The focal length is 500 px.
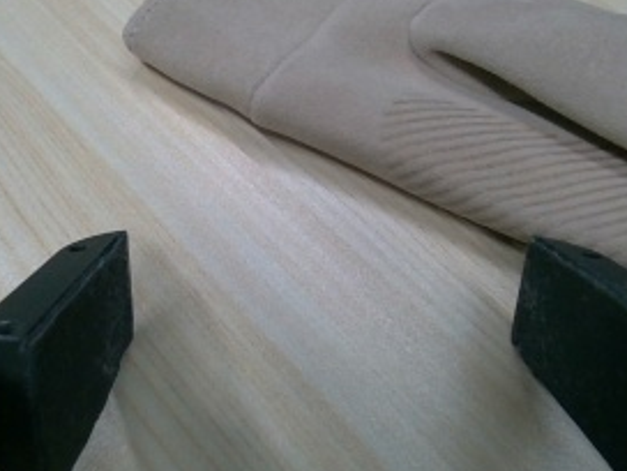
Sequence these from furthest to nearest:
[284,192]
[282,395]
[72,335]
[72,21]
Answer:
[72,21]
[284,192]
[282,395]
[72,335]

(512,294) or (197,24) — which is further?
(197,24)

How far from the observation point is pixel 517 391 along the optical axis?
0.101 m

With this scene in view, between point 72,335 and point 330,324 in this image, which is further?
point 330,324

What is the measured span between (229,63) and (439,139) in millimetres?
58

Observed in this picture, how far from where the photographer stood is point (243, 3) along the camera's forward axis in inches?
5.58

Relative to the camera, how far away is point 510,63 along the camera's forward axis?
0.126 metres

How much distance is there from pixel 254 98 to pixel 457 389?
3.17 inches

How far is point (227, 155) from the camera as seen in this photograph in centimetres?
12.2

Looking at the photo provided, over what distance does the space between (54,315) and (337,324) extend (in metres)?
0.058

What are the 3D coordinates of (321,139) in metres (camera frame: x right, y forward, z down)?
(0.002, 0.120, -0.023)

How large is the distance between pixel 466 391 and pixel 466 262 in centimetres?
2.8

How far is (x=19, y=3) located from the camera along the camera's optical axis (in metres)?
0.145

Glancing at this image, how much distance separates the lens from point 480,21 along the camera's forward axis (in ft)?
0.440

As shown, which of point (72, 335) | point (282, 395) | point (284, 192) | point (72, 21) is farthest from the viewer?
point (72, 21)

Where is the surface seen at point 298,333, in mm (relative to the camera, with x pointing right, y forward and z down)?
(-3, 103, 20)

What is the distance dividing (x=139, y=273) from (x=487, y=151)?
0.083 meters

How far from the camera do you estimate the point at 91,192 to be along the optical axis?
0.115 m

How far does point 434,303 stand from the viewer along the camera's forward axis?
0.354 ft

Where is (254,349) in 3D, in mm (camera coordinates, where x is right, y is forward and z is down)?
(-12, 101, 23)

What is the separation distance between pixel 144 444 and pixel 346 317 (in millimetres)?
46

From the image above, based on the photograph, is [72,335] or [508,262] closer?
[72,335]

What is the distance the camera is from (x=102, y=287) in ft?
0.249
